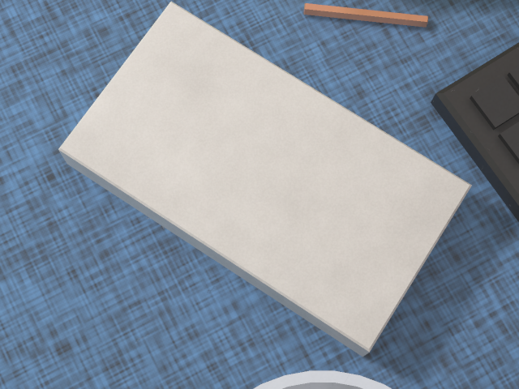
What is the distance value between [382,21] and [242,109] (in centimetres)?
7.8

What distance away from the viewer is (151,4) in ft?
1.246

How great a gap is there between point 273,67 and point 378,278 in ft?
0.305

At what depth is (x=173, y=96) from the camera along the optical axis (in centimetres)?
34.7

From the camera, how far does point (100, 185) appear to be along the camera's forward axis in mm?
357

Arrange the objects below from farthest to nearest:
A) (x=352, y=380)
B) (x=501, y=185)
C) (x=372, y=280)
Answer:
(x=501, y=185) > (x=372, y=280) > (x=352, y=380)

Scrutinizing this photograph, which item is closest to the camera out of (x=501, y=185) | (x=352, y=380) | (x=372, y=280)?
(x=352, y=380)

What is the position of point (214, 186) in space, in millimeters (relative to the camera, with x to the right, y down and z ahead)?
(-17, -3, 338)

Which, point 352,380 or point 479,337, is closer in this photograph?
point 352,380

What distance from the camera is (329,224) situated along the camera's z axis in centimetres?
33.5

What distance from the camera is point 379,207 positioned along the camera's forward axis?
337 mm

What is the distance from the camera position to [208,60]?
1.153ft

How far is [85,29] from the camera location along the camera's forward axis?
1.233 ft

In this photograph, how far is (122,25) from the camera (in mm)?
377

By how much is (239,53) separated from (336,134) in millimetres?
51

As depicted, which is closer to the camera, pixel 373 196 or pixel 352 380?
pixel 352 380

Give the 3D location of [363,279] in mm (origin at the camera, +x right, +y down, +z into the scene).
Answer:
(39, 32, 329)

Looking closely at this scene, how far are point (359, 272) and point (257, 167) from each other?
0.056 m

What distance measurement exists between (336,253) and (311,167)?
0.035 meters

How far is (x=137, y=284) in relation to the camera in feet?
1.139

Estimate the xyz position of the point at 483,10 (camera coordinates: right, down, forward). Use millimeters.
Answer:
(97, -79, 382)

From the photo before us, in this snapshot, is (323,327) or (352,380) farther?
(323,327)

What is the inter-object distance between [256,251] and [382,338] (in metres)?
0.061
